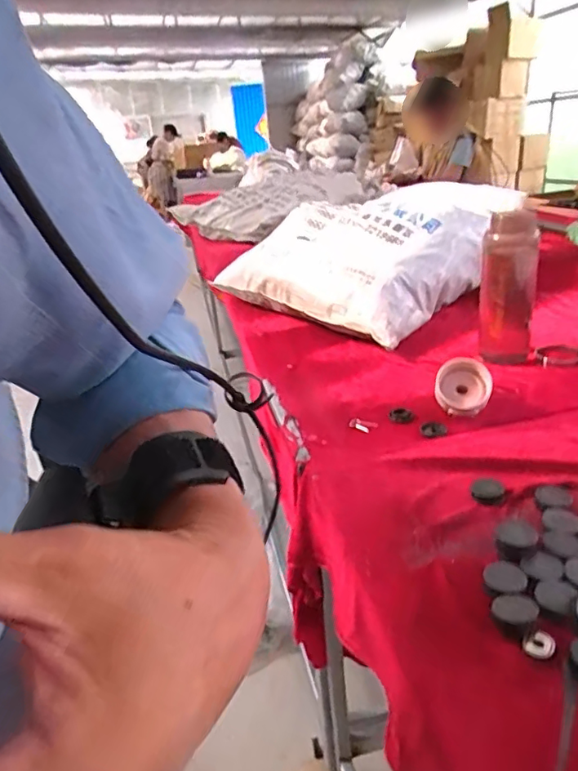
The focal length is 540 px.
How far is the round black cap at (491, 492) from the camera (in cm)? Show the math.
Endpoints: (470, 492), (507, 492)
Actual size: about 3.8 cm
Apparent size = 507 - 470 = 37 px
Distance = focal length * actual size / apparent size = 540 * 3.8 / 37 = 55.5 cm
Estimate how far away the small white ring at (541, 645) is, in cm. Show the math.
Endpoints: (521, 645), (556, 645)
Actual size: about 2.5 cm
Apparent size = 556 - 521 = 35 px
Distance = focal length * actual size / apparent size = 540 * 2.5 / 35 = 38.6 cm
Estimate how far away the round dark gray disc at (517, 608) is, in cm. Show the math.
Endpoints: (490, 610), (539, 611)
Actual size: about 3.7 cm
Apparent size = sqrt((539 - 490)^2 + (611 - 610)^2) = 49 px
Distance = focal length * actual size / apparent size = 540 * 3.7 / 49 = 40.8 cm
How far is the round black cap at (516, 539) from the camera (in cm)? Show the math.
Endpoints: (494, 537), (538, 537)
Actual size: about 3.9 cm
Apparent size = 538 - 494 = 44 px
Distance = focal length * actual size / apparent size = 540 * 3.9 / 44 = 47.9 cm
